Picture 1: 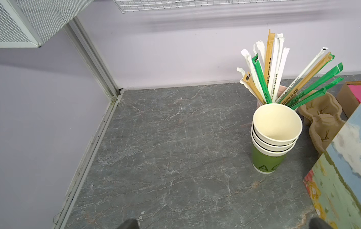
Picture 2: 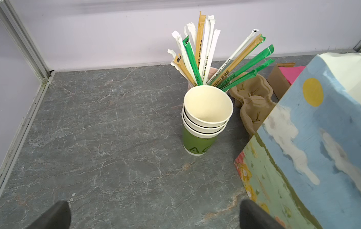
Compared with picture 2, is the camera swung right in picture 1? No.
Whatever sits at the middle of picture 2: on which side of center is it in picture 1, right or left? Right.
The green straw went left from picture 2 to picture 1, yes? No.
